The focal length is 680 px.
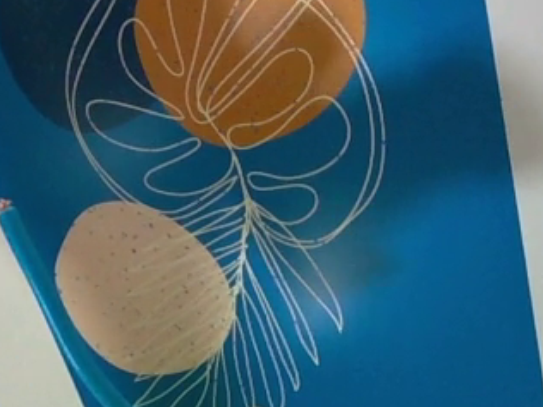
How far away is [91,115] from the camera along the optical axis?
52.5 centimetres

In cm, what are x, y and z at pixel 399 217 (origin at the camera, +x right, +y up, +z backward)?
(8.6, -1.0, -48.0)

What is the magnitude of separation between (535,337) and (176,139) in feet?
0.950

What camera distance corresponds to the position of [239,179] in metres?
0.507

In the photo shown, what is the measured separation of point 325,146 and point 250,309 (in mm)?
151

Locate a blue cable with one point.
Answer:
(85,359)

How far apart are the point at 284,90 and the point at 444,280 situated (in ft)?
0.566

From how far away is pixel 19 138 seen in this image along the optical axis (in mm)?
553

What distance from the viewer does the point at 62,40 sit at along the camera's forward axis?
0.509 m

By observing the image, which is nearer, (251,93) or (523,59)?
(523,59)

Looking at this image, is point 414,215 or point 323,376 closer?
point 414,215

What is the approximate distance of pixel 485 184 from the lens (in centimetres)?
45.6

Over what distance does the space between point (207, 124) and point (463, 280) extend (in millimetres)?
211

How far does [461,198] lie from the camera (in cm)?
46.3

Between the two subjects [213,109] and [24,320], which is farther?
[24,320]

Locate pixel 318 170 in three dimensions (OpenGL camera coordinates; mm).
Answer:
(32, 22, -486)

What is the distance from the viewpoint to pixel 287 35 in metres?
0.460

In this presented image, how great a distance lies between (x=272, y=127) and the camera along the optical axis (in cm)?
48.5
